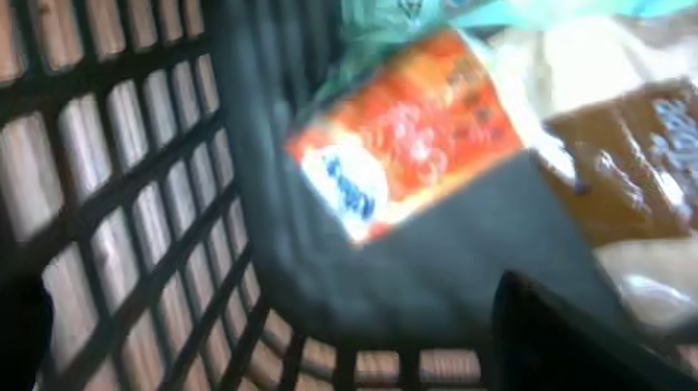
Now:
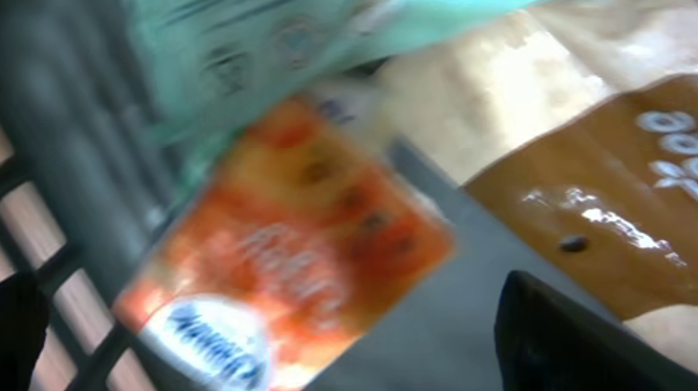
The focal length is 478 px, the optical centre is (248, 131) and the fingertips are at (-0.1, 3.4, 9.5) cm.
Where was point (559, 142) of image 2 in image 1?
[596, 110]
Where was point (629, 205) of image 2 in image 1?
[627, 163]
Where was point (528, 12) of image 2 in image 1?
[609, 18]
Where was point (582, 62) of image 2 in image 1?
[628, 58]
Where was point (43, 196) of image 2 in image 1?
[213, 68]
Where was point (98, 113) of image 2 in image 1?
[267, 22]
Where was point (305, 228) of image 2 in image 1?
[433, 112]
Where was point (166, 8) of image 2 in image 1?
out of view
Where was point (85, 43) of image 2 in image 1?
out of view
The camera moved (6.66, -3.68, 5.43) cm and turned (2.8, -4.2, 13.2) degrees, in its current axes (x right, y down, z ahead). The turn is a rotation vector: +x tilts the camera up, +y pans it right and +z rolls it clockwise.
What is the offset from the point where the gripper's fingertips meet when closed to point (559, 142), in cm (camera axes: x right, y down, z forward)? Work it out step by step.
Same point in image 1: (596, 110)
Lens distortion: small
Without the rotation = (596, 110) rotated by (-2.8, 4.2, -13.2) degrees = (638, 45)
Parallax in y = 45 - 142 = -97 px
Pixels from centre = 45 - 131 = -86 px
Depth = (focal length · move down - pixels from centre · move ahead) / parallax = (478 · (-3.68) - (-86) · 5.43) / (-97) = (-1759.04 - (-466.98)) / (-97) = -1292.06 / (-97) = 13.3 cm
Right of the camera = (x - centre x) · depth / focal length = (559 - 248) · 13.3 / 478 = 8.7 cm
Down from the camera = (y - centre y) · depth / focal length = (142 - 131) · 13.3 / 478 = 0.3 cm
From the fingertips = (right, down, depth) - fingertips = (8.7, 0.3, 13.3) - (-0.1, 3.4, 9.5) = (8.8, -3.1, 3.8) cm
Between the fingers? no
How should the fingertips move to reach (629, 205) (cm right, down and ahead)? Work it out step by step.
Same point in image 1: (627, 163)
Lens distortion: small
Without the rotation = (627, 163) rotated by (-2.8, 4.2, -13.2) degrees = (687, 92)
Parallax in y = 92 - 205 = -113 px
Pixels from centre = 92 - 131 = -39 px
Depth = (focal length · move down - pixels from centre · move ahead) / parallax = (478 · (-3.68) - (-39) · 5.43) / (-113) = (-1759.04 - (-211.77)) / (-113) = -1547.27 / (-113) = 13.7 cm
Right of the camera ≈ 11.1 cm
Down from the camera ≈ 2.2 cm
From the fingertips = (right, down, depth) - fingertips = (11.1, 2.2, 13.7) - (-0.1, 3.4, 9.5) = (11.2, -1.2, 4.2) cm
Between the fingers? no
